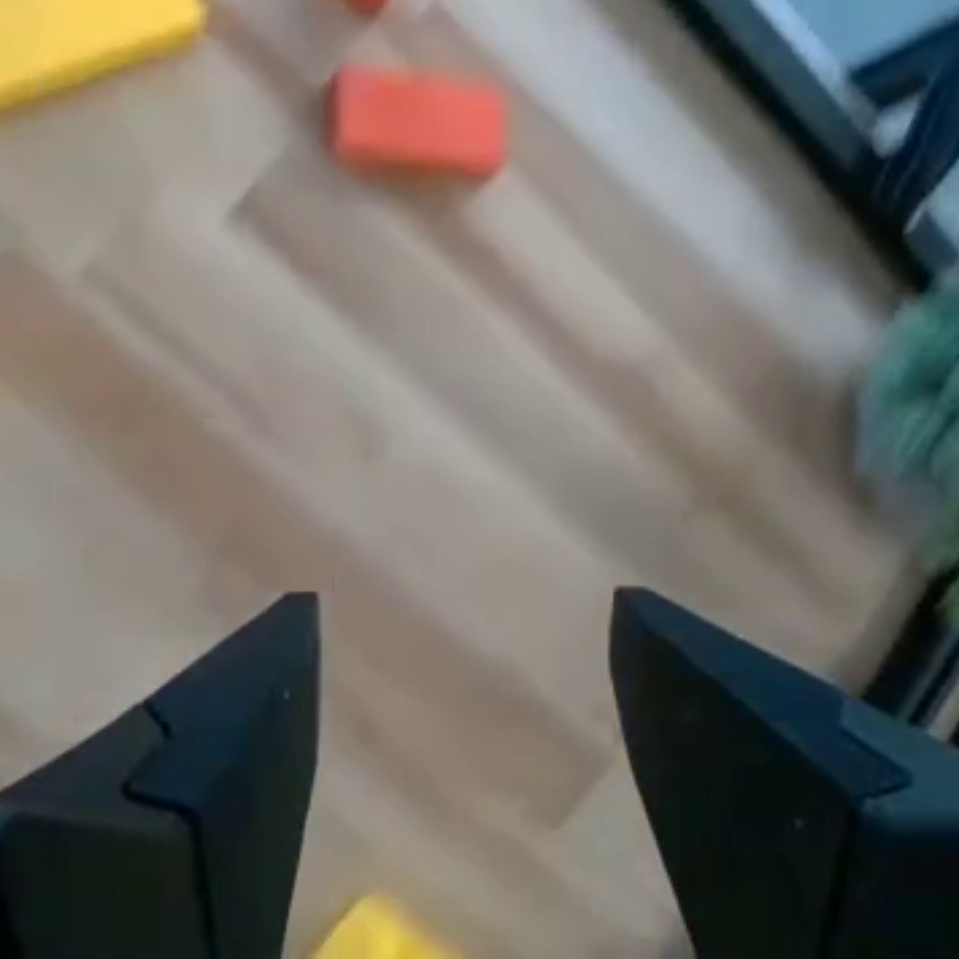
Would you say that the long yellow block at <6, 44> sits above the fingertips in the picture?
Yes.

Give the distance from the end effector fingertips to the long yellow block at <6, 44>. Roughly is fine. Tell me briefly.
roughly 0.25 metres

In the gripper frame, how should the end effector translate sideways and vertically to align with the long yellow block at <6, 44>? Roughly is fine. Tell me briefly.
It's 0.13 metres left and 0.09 metres up.

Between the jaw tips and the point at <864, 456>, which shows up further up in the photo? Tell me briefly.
The point at <864, 456> is further up in the photo.

